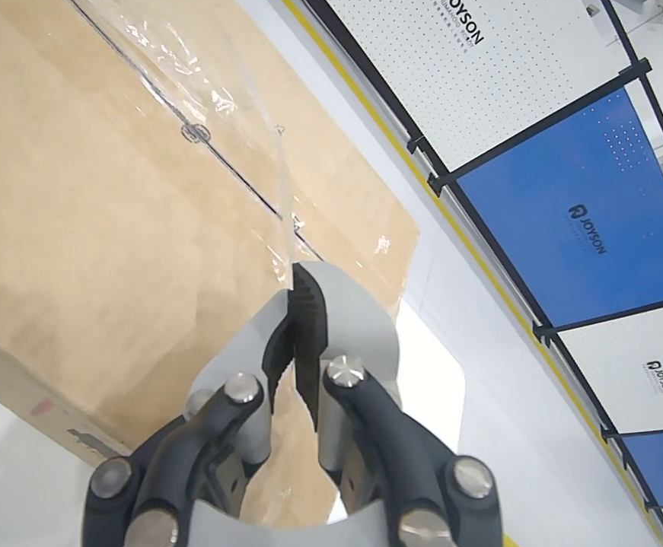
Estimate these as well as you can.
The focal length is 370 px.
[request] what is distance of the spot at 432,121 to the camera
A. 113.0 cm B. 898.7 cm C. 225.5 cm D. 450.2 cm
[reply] C.
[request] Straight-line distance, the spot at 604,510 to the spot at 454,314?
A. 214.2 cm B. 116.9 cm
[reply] A.
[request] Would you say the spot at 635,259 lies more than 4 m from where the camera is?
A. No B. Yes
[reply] A.
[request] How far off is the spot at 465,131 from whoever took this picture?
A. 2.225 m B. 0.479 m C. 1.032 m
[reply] A.
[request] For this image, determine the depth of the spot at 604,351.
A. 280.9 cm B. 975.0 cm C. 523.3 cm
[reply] A.
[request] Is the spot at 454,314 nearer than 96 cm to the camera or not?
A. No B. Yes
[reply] A.
